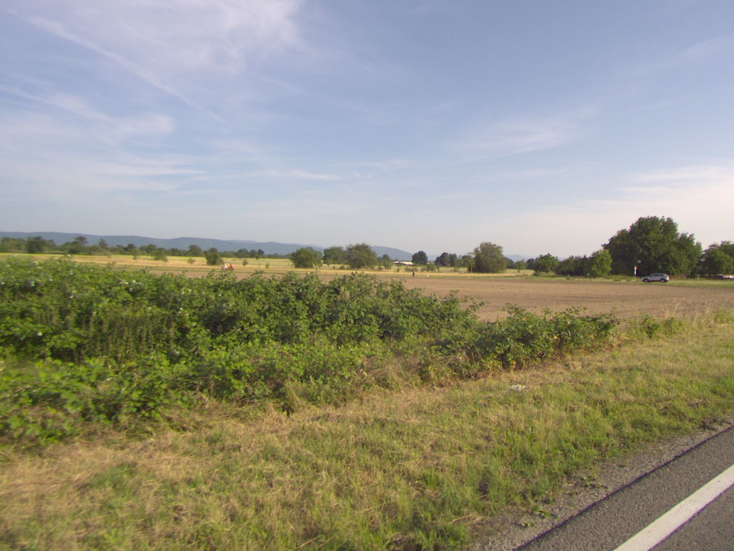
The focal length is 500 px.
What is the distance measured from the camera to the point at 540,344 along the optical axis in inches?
391

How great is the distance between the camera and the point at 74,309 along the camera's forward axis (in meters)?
13.0

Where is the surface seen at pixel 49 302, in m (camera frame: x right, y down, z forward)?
(-8.02, 0.66, 13.20)

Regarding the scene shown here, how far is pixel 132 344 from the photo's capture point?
11.0 meters

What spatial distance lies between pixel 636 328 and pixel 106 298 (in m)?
13.8

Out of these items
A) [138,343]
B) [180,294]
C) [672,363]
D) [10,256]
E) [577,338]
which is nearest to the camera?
[672,363]

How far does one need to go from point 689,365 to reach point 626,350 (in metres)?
2.07

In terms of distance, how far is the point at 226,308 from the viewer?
37.6ft

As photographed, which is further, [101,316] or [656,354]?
[101,316]

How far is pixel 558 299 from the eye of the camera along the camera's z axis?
104 feet

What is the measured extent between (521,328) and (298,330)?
15.9ft

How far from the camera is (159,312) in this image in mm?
11173

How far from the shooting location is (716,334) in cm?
1270

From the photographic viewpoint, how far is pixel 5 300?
13821 mm

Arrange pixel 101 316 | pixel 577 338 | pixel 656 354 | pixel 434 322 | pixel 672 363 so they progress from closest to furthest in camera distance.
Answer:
pixel 672 363 → pixel 656 354 → pixel 577 338 → pixel 101 316 → pixel 434 322

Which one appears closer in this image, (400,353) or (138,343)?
(400,353)

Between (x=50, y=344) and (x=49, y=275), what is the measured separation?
14.6ft

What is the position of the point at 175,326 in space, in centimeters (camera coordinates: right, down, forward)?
(-430, 111, 1158)

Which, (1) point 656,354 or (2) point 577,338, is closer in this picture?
(1) point 656,354

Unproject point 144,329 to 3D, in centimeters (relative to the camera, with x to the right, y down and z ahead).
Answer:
(-471, 110, 1095)

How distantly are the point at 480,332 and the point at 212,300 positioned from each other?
263 inches

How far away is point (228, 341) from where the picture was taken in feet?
35.8

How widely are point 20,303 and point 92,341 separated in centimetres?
321
